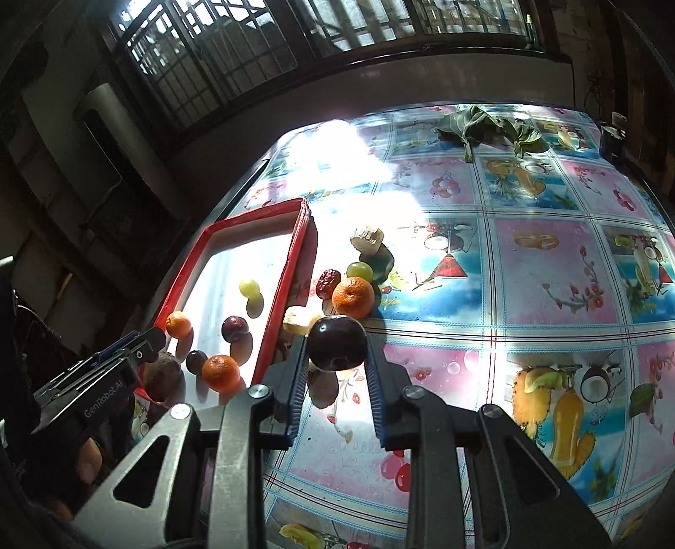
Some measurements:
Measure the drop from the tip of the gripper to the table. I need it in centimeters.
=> The tips are 7.6 cm up.
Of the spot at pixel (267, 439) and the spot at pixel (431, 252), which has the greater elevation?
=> The spot at pixel (267, 439) is higher.
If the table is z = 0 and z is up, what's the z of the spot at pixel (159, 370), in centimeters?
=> Its height is 3.5 cm.
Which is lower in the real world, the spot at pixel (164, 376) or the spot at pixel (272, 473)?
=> The spot at pixel (272, 473) is lower.
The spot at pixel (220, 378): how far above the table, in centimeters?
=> It's 2.8 cm up.
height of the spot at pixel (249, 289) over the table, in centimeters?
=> Its height is 1.7 cm.
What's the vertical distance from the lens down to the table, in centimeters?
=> It's 19.2 cm up.
